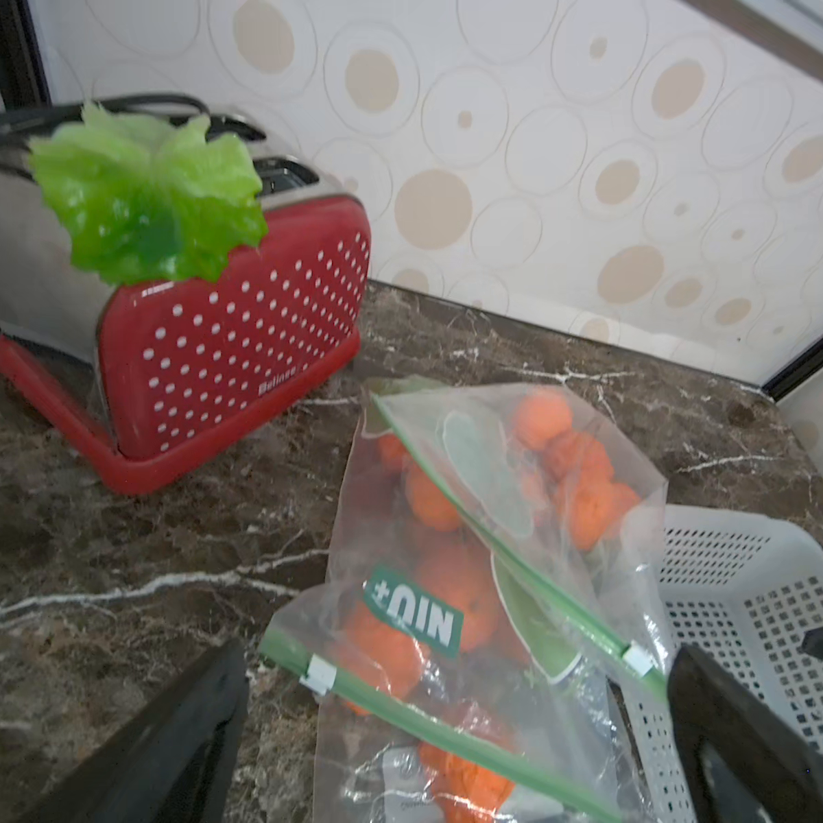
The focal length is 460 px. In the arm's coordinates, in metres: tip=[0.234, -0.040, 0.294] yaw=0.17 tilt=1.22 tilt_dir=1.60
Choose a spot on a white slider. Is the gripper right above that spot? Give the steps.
White slider: pixel (320, 673)
Going straight down, the gripper lands at: (291, 787)
Offset right in the image ≈ -0.010 m, after correcting for the viewing angle (in raw pixels, the point is right of the landing spot)
Offset up in the image ≈ 0.031 m
Image right, in the arm's axes = (cos(yaw), sin(yaw)) = (cos(0.17), sin(0.17)) = (0.986, 0.169)
Image up, in the arm's axes = (-sin(yaw), cos(yaw)) = (-0.169, 0.986)
Move = offset right · image right + offset up · image up = -0.010 · (0.986, 0.169) + 0.031 · (-0.169, 0.986) = (-0.015, 0.029) m
Goal = tip + move = (0.234, -0.040) + (-0.015, 0.029) = (0.219, -0.011) m
Distance to move = √((-0.015)² + 0.029²) = 0.033 m
Lined up (within 0.02 m)? 0.033 ≥ 0.02, so no
